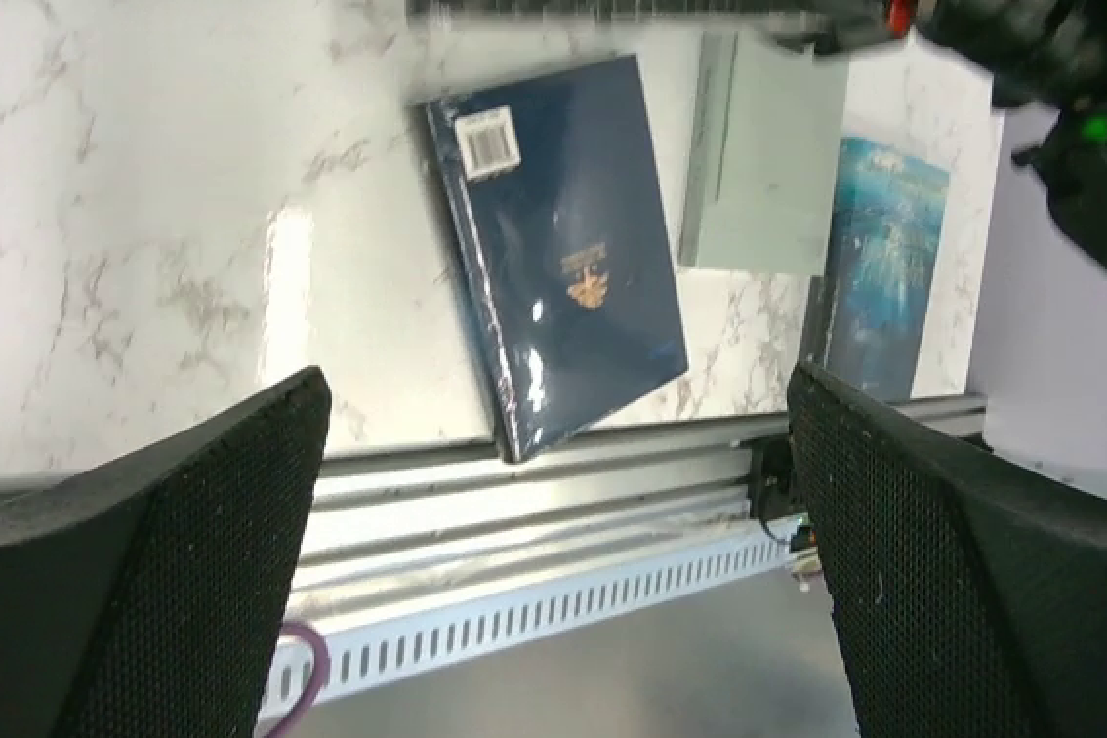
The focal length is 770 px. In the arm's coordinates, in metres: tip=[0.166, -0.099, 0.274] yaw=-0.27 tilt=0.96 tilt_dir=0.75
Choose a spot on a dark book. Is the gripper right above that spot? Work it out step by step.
Dark book: at (547, 155)
Where the gripper would land: (221, 277)
Offset right in the image ~ 0.174 m
Offset up in the image ~ 0.061 m
Image right, in the arm's axes = (cos(yaw), sin(yaw)) = (cos(-0.27), sin(-0.27)) = (0.964, -0.267)
Image up, in the arm's axes = (-sin(yaw), cos(yaw)) = (0.267, 0.964)
Move = offset right * image right + offset up * image up = 0.174 * (0.964, -0.267) + 0.061 * (0.267, 0.964) = (0.184, 0.012) m
New position = tip + move = (0.166, -0.099) + (0.184, 0.012) = (0.350, -0.087) m
Distance to move = sqrt(0.184**2 + 0.012**2) = 0.184 m
Lined up (within 0.02 m)? 0.184 >= 0.02, so no
